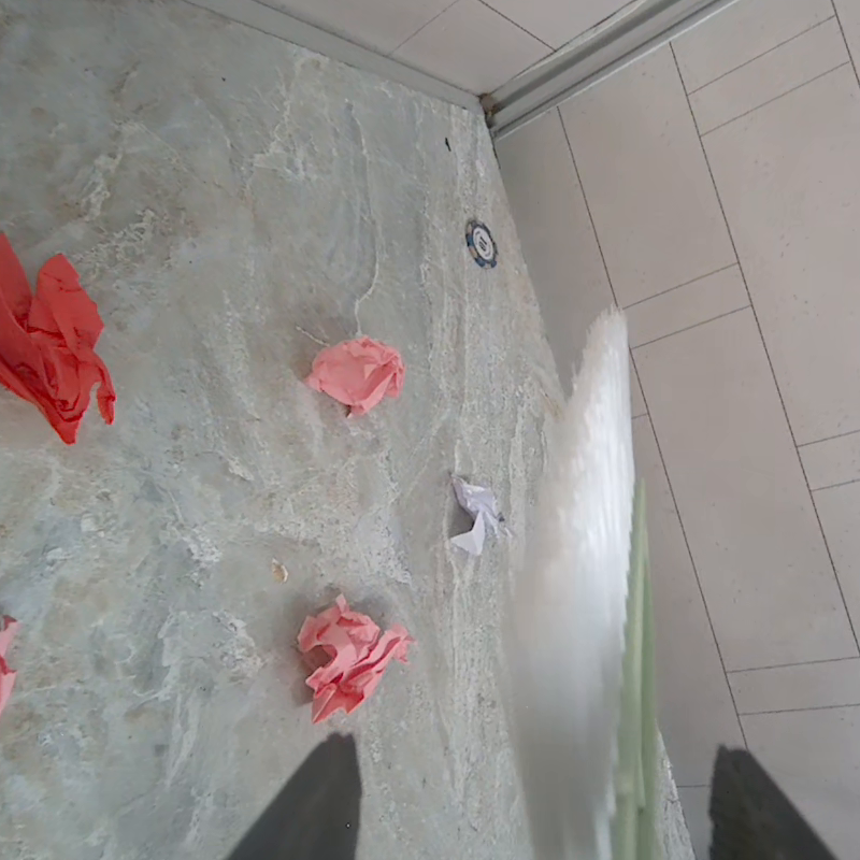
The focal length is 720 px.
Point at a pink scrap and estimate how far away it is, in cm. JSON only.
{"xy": [343, 632], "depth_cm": 35.6}
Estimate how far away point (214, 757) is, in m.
0.307
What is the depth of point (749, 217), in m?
0.648
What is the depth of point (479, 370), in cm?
55.0
